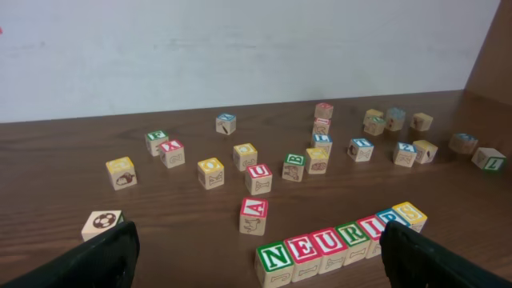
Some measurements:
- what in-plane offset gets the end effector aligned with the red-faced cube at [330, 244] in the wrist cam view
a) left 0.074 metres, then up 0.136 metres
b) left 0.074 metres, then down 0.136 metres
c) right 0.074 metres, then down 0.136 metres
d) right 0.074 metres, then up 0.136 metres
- c
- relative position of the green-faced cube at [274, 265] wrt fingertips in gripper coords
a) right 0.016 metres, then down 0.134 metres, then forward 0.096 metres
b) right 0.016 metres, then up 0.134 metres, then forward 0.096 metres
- a
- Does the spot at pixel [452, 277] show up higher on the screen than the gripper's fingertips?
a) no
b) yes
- a
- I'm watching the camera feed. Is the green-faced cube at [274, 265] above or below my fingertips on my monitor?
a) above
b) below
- b
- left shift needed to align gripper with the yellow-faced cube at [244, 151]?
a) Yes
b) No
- a
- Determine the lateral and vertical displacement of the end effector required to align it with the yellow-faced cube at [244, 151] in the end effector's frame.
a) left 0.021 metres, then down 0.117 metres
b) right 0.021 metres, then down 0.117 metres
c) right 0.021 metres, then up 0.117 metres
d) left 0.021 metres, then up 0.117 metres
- a
